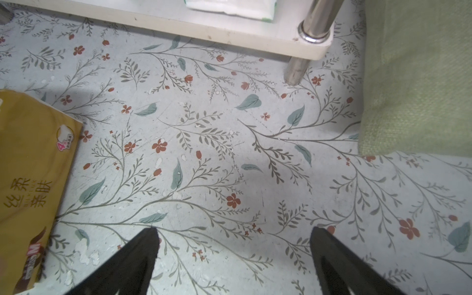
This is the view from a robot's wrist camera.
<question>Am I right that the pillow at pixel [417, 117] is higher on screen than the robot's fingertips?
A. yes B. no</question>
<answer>A</answer>
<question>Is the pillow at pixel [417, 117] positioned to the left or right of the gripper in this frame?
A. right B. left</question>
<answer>A</answer>
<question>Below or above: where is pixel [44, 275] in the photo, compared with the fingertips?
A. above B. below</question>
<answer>B</answer>
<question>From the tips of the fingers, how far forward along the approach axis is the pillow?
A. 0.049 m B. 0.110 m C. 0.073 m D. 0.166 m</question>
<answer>A</answer>
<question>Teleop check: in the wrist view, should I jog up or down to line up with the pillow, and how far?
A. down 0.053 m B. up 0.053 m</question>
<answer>B</answer>
